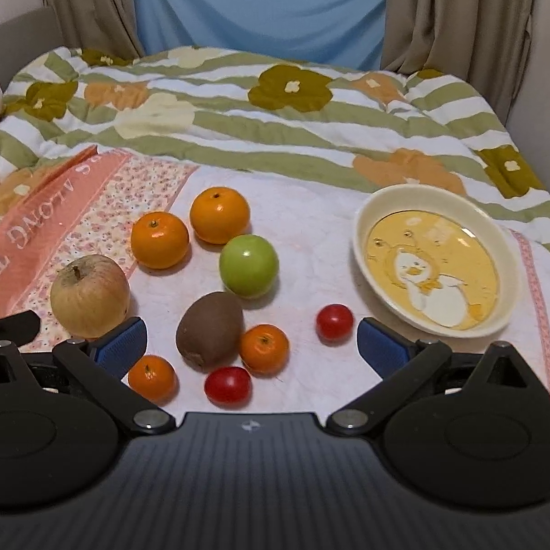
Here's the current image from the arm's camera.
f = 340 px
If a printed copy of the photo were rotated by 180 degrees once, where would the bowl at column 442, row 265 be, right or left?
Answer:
left
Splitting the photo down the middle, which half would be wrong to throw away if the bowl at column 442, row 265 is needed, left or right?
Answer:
right
